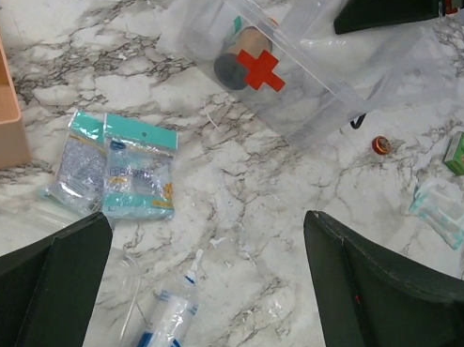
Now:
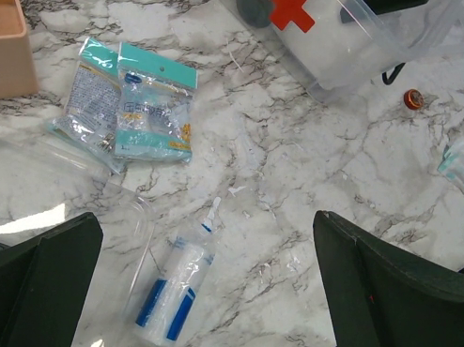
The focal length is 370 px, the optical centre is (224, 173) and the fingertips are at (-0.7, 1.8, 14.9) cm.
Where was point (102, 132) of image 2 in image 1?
[90, 196]
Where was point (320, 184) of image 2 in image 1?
[297, 230]
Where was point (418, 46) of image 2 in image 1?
[375, 98]
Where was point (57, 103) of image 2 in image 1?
[49, 170]
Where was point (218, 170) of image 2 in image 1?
[199, 223]
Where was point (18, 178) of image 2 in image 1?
[12, 242]
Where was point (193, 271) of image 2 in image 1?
[177, 323]
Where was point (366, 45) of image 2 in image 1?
[330, 100]
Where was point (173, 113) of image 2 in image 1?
[155, 174]
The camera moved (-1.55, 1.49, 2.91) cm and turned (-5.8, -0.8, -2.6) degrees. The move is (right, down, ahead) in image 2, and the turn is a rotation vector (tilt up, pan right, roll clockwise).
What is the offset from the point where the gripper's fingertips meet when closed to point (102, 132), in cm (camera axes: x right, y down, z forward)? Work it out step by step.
In image 1: (90, 196)
Lens distortion: small
Without the rotation = (90, 196) rotated by (5.8, 0.8, 2.6) degrees = (96, 153)
Disparity in y = 153 - 132 = 21 px
Pixels from centre = 153 - 173 = -20 px
Depth = (focal length * move down - pixels from centre * move ahead) / disparity = (370 * 1.49 - (-20) * 2.91) / 21 = (551.3 - (-58.2)) / 21 = 609.5 / 21 = 29.0 cm
Right of the camera = (x - centre x) * depth / focal length = (102 - 224) * 29.0 / 370 = -9.6 cm
Down from the camera = (y - centre y) * depth / focal length = (132 - 173) * 29.0 / 370 = -3.2 cm
Offset = (right, down, depth) - fingertips = (-9.6, -3.2, 29.0) - (-0.7, 1.8, 14.9) = (-8.9, -5.0, 14.1) cm
Between the fingers? no
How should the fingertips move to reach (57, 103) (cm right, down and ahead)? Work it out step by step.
In image 1: (49, 170)
Lens distortion: small
Without the rotation = (49, 170) rotated by (5.8, 0.8, 2.6) degrees = (55, 125)
Disparity in y = 125 - 103 = 22 px
Pixels from centre = 125 - 173 = -48 px
Depth = (focal length * move down - pixels from centre * move ahead) / disparity = (370 * 1.49 - (-48) * 2.91) / 22 = (551.3 - (-139.68)) / 22 = 690.98 / 22 = 31.4 cm
Right of the camera = (x - centre x) * depth / focal length = (57 - 224) * 31.4 / 370 = -14.2 cm
Down from the camera = (y - centre y) * depth / focal length = (103 - 173) * 31.4 / 370 = -5.9 cm
Offset = (right, down, depth) - fingertips = (-14.2, -5.9, 31.4) - (-0.7, 1.8, 14.9) = (-13.5, -7.7, 16.5) cm
Between the fingers? no
